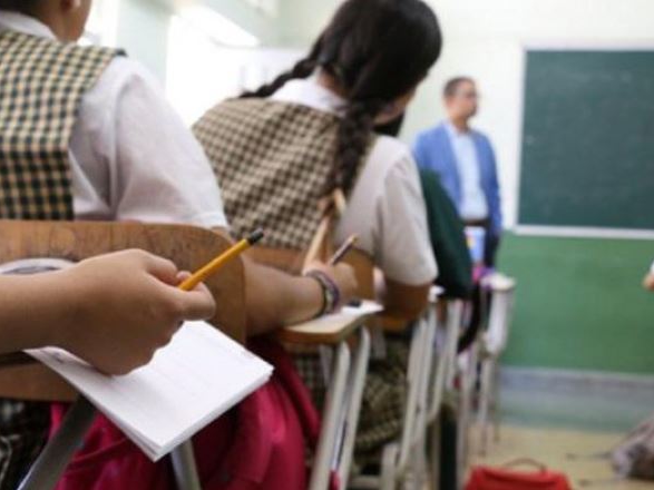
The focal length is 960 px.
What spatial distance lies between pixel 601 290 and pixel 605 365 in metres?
0.49

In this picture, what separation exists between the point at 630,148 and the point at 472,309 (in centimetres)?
312

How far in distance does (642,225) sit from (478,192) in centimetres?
117

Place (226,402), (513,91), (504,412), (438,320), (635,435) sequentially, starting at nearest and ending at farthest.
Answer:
(226,402)
(438,320)
(635,435)
(504,412)
(513,91)

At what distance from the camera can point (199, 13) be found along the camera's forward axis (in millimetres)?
5346

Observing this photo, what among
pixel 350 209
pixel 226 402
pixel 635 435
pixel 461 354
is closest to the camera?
pixel 226 402

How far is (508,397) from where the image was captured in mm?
5783

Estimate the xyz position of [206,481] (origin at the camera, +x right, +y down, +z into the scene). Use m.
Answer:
(-0.12, 0.23, 0.93)

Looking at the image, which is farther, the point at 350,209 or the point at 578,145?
the point at 578,145

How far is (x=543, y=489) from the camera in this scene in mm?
2609

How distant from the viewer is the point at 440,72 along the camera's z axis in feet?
20.6

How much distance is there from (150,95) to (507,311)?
388 centimetres

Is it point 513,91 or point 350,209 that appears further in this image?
point 513,91

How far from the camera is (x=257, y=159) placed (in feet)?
5.75

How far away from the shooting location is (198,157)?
43.3 inches

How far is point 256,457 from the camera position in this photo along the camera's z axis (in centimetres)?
93

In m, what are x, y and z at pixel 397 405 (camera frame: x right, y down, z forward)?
(0.13, 0.31, 1.83)

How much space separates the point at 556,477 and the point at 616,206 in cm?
359

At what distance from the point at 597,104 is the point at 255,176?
4.63 m

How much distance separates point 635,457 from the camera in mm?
3890

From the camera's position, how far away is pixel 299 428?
3.62 ft

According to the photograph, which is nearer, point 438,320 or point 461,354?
point 438,320

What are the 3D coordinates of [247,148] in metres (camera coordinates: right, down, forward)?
(-0.15, -0.18, 1.76)
